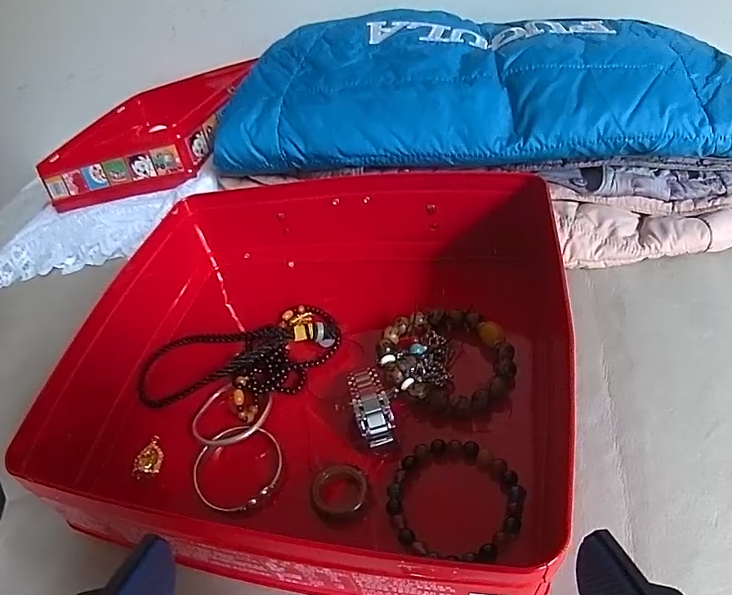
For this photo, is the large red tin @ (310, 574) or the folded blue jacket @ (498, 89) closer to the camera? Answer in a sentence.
The large red tin @ (310, 574) and the folded blue jacket @ (498, 89) differ in depth, and the closer of them is the large red tin.
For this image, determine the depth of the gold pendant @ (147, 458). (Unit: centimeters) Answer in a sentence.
The gold pendant @ (147, 458) has a depth from the camera of 25.2 centimeters.
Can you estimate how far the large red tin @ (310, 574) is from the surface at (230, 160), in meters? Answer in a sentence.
From the surface at (230, 160) to the large red tin @ (310, 574) it is 0.340 meters.
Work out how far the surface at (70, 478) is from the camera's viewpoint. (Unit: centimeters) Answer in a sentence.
The distance from the camera to the surface at (70, 478) is 23.0 centimeters.
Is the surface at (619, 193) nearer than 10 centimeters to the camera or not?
no
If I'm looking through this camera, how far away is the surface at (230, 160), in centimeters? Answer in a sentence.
The surface at (230, 160) has a depth from the camera of 40.4 centimeters.
